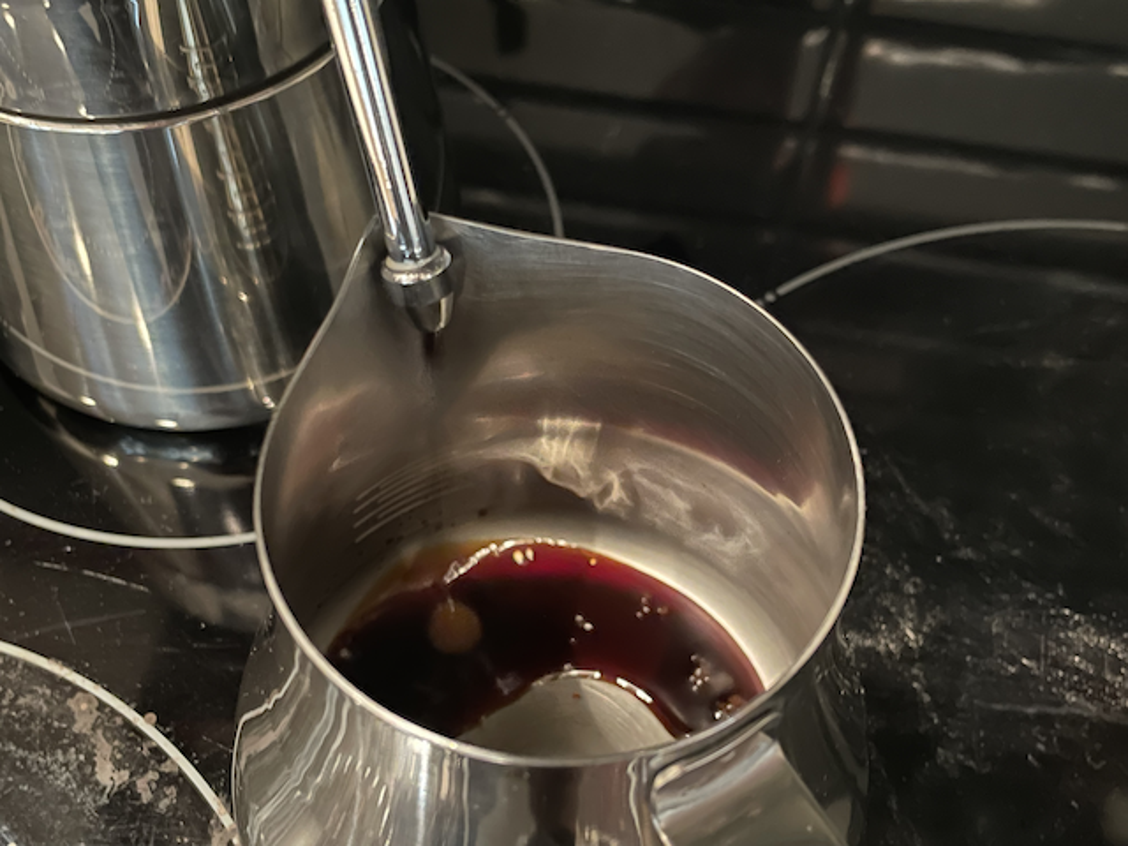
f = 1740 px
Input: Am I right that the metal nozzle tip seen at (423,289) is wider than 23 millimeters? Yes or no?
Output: no
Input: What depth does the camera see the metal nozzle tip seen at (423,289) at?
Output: 23.2 centimeters
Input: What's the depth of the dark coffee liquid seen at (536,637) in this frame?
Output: 25.8 centimeters
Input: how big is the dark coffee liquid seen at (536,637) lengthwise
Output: 5.9 centimeters
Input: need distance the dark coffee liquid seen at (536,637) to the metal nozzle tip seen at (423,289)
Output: 5.8 centimeters
